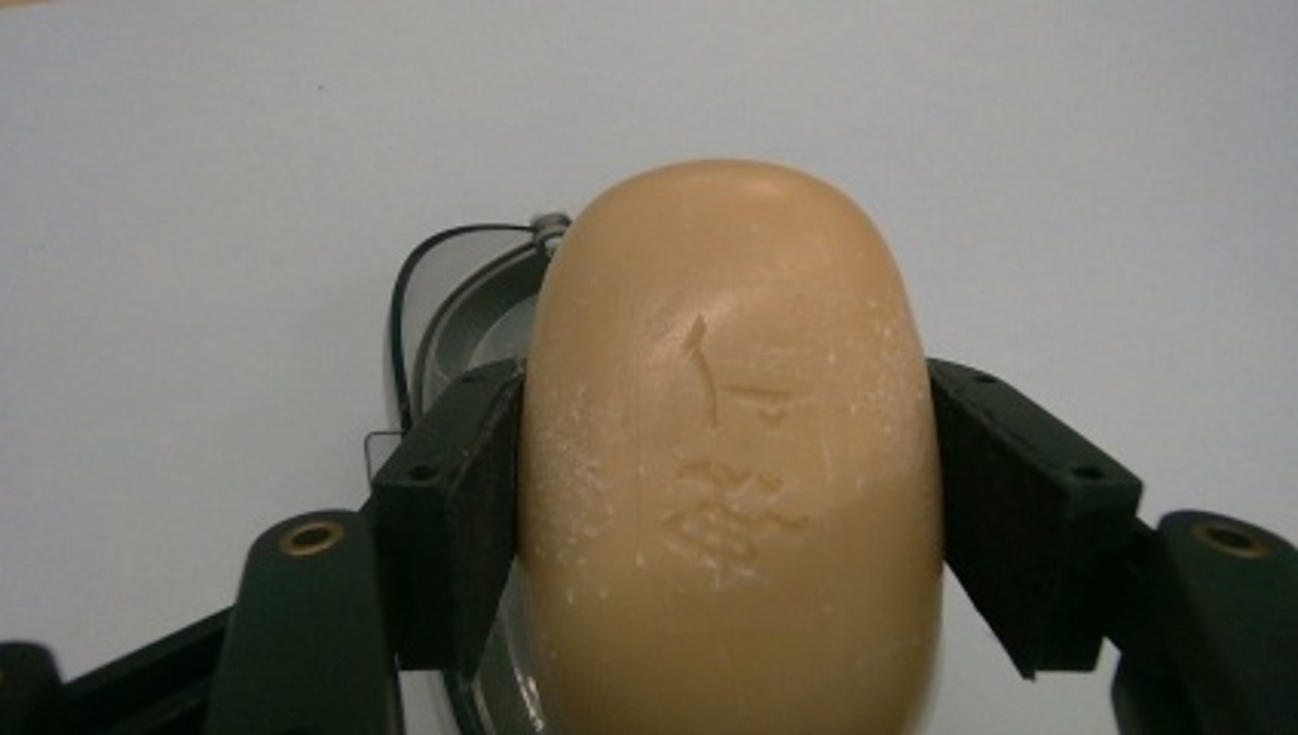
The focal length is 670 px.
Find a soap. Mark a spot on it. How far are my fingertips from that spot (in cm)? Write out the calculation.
Where the fingertips would meet: at (705, 412), depth ≈ 11.4 cm
Soap: at (733, 497), depth ≈ 7.3 cm
Forward = object depth − fingertip depth = 7.3 − 11.4 = -4.1 cm
Right of the fingertips ≈ 0.0 cm
Down from the fingertips ≈ 0.7 cm
Straight-line distance = √(forward² + right² + down²) = √((-4.1)² + 0.0² + 0.7²) = 4.2 cm
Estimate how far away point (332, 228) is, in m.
0.21
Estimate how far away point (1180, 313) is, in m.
0.21
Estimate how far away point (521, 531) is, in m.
0.08
